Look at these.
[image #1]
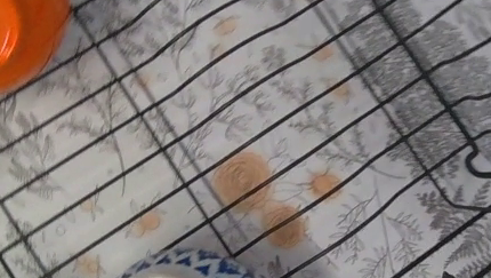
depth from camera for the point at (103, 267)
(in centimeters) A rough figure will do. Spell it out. thirty-one centimetres
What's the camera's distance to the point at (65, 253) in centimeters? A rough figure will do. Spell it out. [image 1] thirty-one centimetres
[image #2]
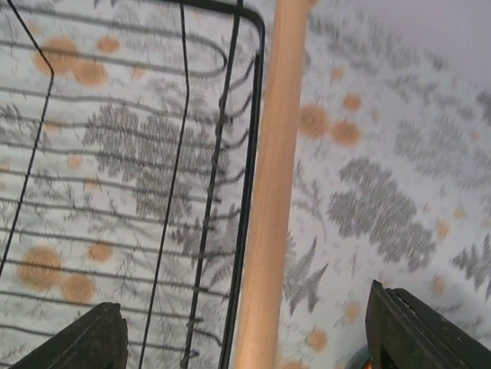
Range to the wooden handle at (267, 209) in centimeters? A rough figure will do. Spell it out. eighteen centimetres
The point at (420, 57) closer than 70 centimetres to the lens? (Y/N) Y
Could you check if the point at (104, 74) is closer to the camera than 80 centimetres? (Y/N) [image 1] Y
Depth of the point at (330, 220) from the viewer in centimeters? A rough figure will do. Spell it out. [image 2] thirty-nine centimetres
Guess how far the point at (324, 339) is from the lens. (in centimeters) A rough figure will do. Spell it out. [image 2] thirty-six centimetres
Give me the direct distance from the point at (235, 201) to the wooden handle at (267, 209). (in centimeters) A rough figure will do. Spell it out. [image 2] twenty centimetres
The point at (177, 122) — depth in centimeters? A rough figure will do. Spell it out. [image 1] thirty-three centimetres
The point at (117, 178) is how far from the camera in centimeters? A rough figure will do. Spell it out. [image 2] thirty-eight centimetres
